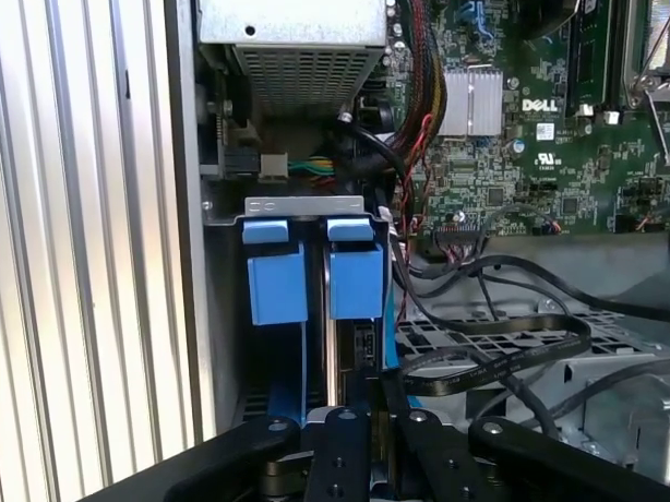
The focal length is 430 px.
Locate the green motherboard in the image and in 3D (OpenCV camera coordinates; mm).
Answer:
(534, 131), at (141, -85, 305)

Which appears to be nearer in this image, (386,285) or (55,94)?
(386,285)

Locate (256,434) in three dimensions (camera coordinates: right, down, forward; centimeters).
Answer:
(-1.8, 4.2, 9.7)

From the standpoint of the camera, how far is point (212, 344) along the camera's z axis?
0.516 feet

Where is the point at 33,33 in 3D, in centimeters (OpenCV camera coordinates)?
(-19.1, -13.8, 27.3)

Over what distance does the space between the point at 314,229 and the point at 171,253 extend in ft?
0.553

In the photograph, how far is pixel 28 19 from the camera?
0.272 metres

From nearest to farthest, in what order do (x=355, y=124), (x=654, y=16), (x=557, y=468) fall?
(x=557, y=468) < (x=355, y=124) < (x=654, y=16)

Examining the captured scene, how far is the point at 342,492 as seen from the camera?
0.249 ft

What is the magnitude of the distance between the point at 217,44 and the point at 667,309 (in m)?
0.285

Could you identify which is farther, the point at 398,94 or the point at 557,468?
the point at 398,94

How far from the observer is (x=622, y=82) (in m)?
0.303

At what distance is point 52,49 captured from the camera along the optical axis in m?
0.276

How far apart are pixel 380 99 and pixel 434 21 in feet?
0.221

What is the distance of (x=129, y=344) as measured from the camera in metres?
0.303

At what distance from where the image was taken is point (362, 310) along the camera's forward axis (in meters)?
0.168

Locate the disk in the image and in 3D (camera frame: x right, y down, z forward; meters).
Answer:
(356,281), at (0.008, 0.011, 0.166)

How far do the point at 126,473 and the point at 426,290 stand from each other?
26.0 centimetres

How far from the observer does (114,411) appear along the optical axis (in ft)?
1.009
